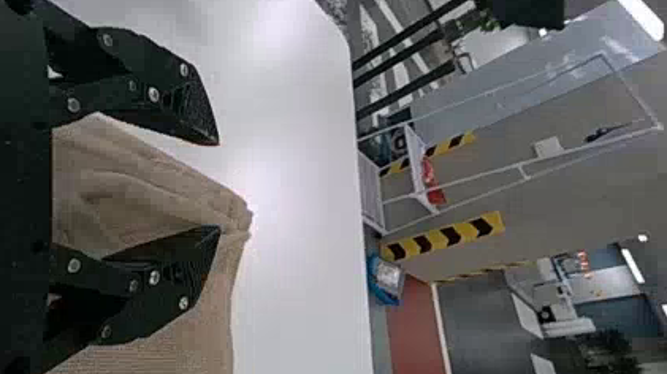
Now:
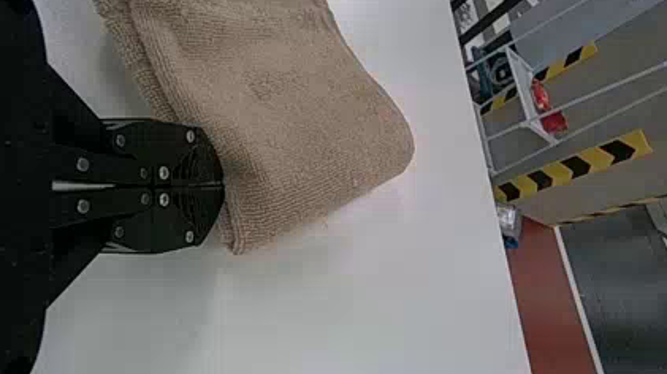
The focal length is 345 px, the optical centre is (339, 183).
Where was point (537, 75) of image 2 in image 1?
[428, 150]
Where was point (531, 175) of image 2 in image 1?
[416, 238]
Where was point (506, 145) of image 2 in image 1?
[397, 209]
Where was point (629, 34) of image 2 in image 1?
[495, 133]
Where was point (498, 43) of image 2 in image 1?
[400, 118]
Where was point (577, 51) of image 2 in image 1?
[459, 137]
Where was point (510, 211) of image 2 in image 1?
[396, 271]
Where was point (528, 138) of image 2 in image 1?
[415, 207]
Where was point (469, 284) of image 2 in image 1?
out of view
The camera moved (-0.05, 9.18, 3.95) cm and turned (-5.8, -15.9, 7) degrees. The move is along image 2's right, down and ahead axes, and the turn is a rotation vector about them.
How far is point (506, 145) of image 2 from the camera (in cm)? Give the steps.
Same point in image 1: (397, 209)
Lens distortion: small
Corrected for the turn = (397, 209) rotated by (5.8, 15.9, -7) degrees = (504, 160)
Parallax in y = 160 − 145 = 15 px
Pixels from centre = 160 − 183 = -23 px
Depth = (focal length × move down − pixels from centre × move ahead) ÷ parallax = (345 × 9.18 − (-23) × 3.95) ÷ 15 = (3167.1 − (-90.85)) ÷ 15 = 3257.95 ÷ 15 = 217.2 cm
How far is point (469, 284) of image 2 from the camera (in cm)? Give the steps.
Same point in image 1: out of view, so can't triangulate
Depth by eye ≈ 33.5 cm
